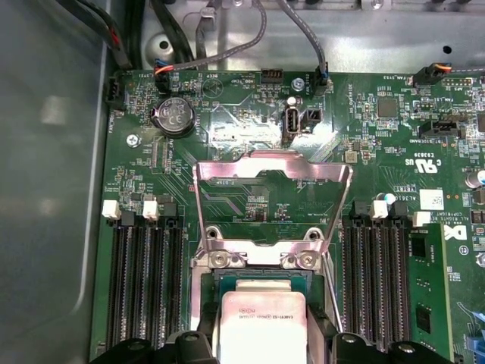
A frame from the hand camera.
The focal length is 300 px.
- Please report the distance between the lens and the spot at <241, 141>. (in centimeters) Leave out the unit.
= 17.2
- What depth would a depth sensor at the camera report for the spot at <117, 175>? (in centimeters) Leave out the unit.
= 16.9
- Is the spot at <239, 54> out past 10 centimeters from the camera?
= yep
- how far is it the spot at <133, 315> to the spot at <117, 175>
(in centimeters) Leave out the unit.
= 7.6
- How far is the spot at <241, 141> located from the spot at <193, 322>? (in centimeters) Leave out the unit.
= 10.1
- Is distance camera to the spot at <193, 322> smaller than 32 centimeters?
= yep
